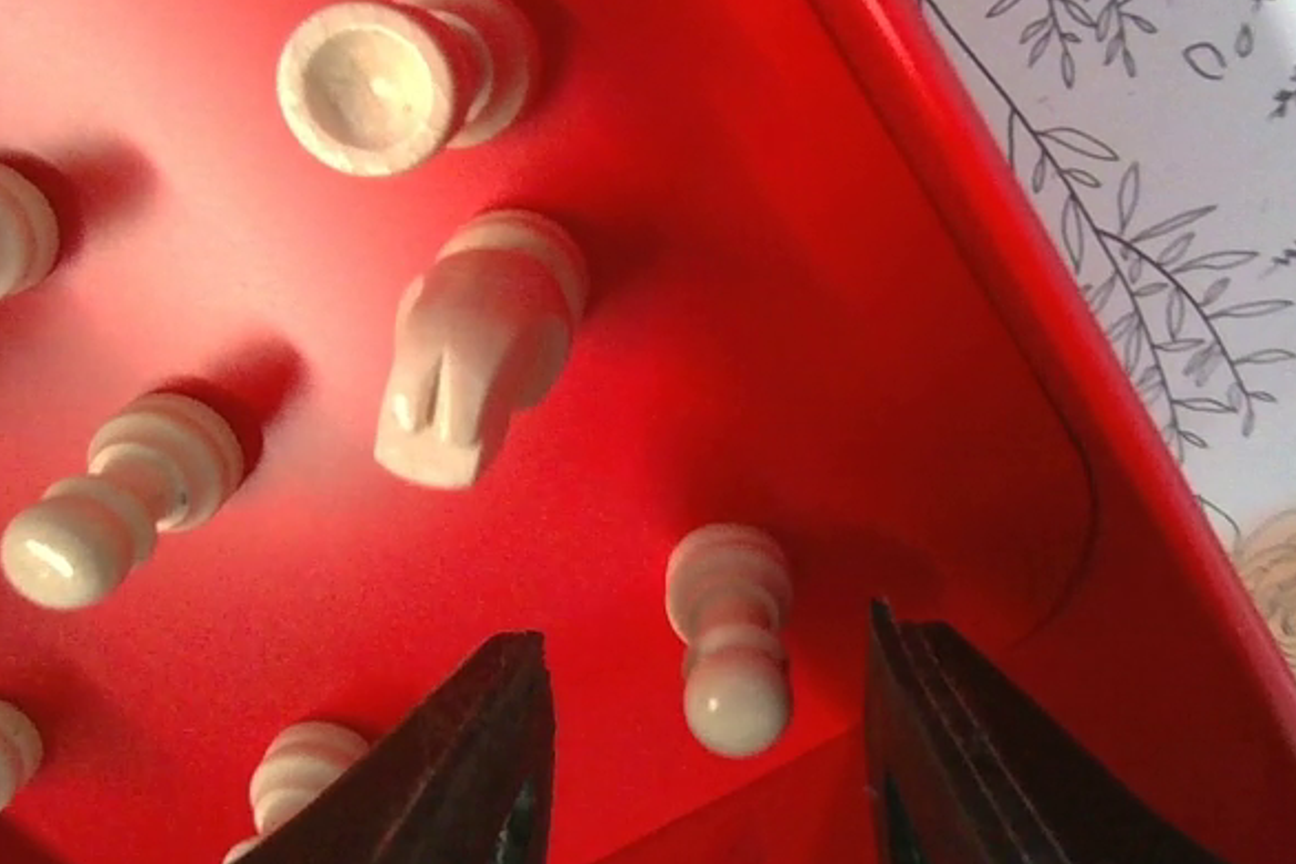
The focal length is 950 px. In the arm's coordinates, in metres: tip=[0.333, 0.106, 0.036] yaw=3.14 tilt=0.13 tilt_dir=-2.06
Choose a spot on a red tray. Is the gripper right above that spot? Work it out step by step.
Red tray: pixel (845, 385)
Where the gripper would land: (728, 676)
Gap right in the picture: about 0.016 m
Gap up in the picture: about 0.022 m
Picture right, in the arm's axes = (cos(yaw), sin(yaw)) = (cos(3.14), sin(3.14)) = (-1.000, 0.002)
Picture up, in the arm's axes = (-sin(yaw), cos(yaw)) = (-0.002, -1.000)
Move = gap right * picture right + gap up * picture up = 0.016 * (-1.000, 0.002) + 0.022 * (-0.002, -1.000) = (-0.016, -0.022) m
Target = tip + move = (0.333, 0.106) + (-0.016, -0.022) = (0.317, 0.084) m
Length of the move = sqrt((-0.016)^2 + (-0.022)^2) = 0.027 m
Lined up (within 0.02 m)? 0.027 >= 0.02, so no
